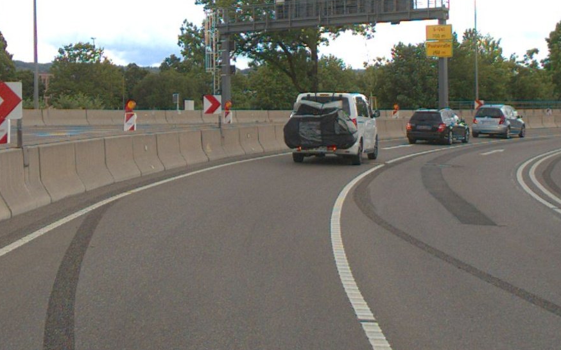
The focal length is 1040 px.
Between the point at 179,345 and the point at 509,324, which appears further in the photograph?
the point at 509,324

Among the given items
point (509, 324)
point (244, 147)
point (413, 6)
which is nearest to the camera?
point (509, 324)

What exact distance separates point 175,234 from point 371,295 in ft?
12.8

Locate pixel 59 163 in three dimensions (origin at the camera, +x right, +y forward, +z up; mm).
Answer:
(-3452, 16011, 165)

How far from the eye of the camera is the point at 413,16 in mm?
56242

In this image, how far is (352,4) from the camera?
59.7 m

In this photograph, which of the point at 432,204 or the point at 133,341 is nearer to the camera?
the point at 133,341

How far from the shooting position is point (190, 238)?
12116 mm

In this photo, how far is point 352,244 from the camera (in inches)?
481

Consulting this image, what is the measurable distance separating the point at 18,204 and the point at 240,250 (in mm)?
3844

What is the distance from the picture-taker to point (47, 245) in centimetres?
1098

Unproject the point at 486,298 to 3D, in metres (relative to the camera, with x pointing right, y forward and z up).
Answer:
(1.74, 9.04, -0.99)

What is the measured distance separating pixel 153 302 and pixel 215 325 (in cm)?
94

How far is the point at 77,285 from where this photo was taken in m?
8.75

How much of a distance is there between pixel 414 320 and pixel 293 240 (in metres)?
4.52

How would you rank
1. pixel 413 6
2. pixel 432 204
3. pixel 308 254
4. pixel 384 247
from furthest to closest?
pixel 413 6, pixel 432 204, pixel 384 247, pixel 308 254

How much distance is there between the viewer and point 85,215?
13955mm

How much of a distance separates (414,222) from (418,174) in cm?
1076

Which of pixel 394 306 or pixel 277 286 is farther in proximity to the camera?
pixel 277 286

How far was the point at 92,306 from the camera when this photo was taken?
25.9 feet

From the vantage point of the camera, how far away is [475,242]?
12.9m

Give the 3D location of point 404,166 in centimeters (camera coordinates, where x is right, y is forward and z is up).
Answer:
(326, 2776, 21)

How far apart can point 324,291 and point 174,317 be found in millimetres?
1759
